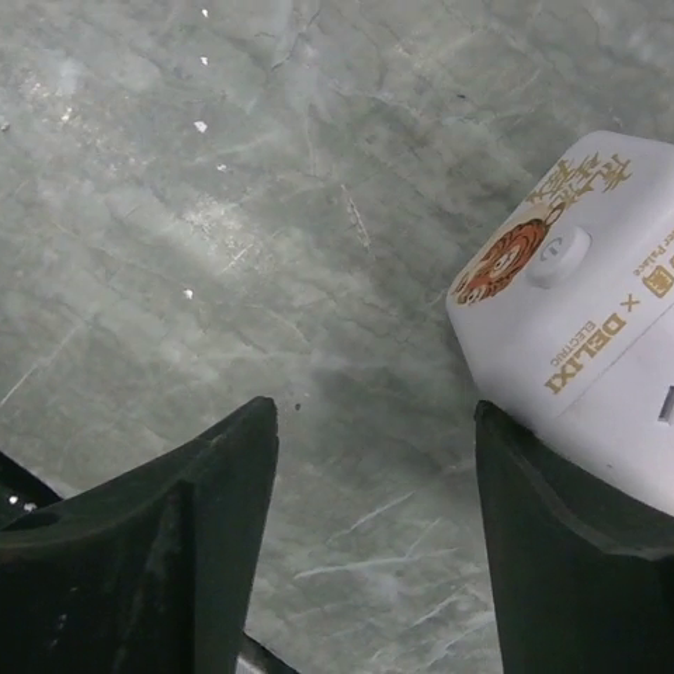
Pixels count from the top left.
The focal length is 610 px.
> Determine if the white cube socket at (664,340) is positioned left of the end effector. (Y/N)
N
